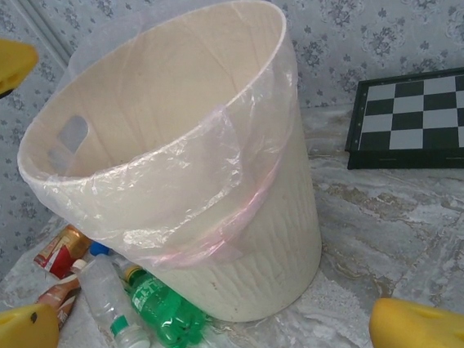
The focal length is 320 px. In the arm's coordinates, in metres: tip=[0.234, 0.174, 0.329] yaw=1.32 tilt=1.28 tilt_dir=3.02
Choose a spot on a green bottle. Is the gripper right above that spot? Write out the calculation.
Green bottle: pixel (177, 322)
Going straight down, the gripper lands: below the image
Gap right in the image ≈ -0.154 m
Gap up in the image ≈ 0.135 m
Image right, in the arm's axes = (cos(yaw), sin(yaw)) = (cos(1.32), sin(1.32)) = (0.248, 0.969)
Image up, in the arm's axes = (-sin(yaw), cos(yaw)) = (-0.969, 0.248)
Move = gap right × image right + gap up × image up = -0.154 × (0.248, 0.969) + 0.135 × (-0.969, 0.248) = (-0.169, -0.116) m
New position = tip + move = (0.234, 0.174) + (-0.169, -0.116) = (0.065, 0.058) m
Distance to move = √((-0.169)² + (-0.116)²) = 0.205 m
Lined up (within 0.02 m)? 0.205 ≥ 0.02, so no
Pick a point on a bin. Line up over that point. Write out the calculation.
Bin: pixel (157, 116)
Going straight down, the gripper lands: below the image
Gap right in the image ≈ -0.119 m
Gap up in the image ≈ 0.351 m
Image right, in the arm's axes = (cos(yaw), sin(yaw)) = (cos(1.32), sin(1.32)) = (0.248, 0.969)
Image up, in the arm's axes = (-sin(yaw), cos(yaw)) = (-0.969, 0.248)
Move = gap right × image right + gap up × image up = -0.119 × (0.248, 0.969) + 0.351 × (-0.969, 0.248) = (-0.370, -0.028) m
New position = tip + move = (0.234, 0.174) + (-0.370, -0.028) = (-0.136, 0.146) m
Distance to move = √((-0.370)² + (-0.028)²) = 0.371 m
Lined up already (within 0.02 m)? 0.371 ≥ 0.02, so no
